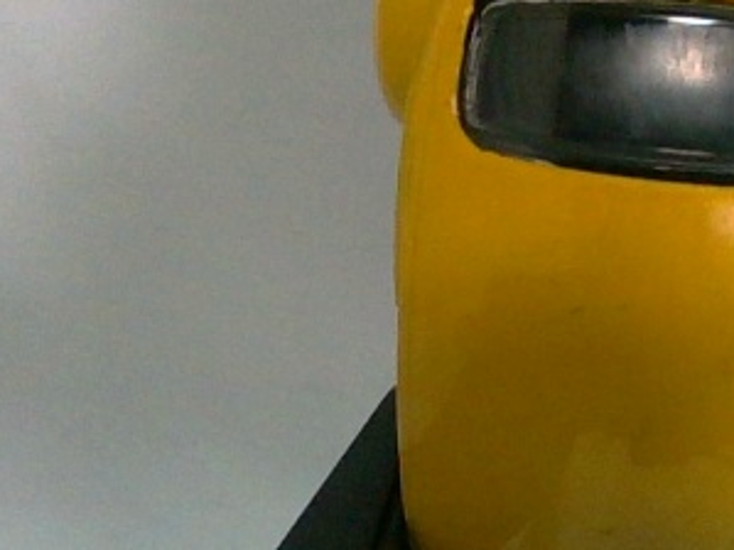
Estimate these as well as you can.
Measured from the camera, the yellow beetle toy at <666, 325> is 0.064 m away.
Between the yellow beetle toy at <666, 325> and pixel <104, 153>, the distance is 0.141 m.
In this image, the depth of pixel <607, 305> is roughly 0.065 m.
Pixel <516, 96> appears at a camera distance of 0.064 m.
As far as I can tell, pixel <479, 448> is 0.072 m from the camera.
From pixel <607, 305> to pixel <575, 524> it is 0.019 m.
From the lens, pixel <104, 153> is about 0.185 m away.
The camera sees pixel <649, 111> at a depth of 0.062 m.
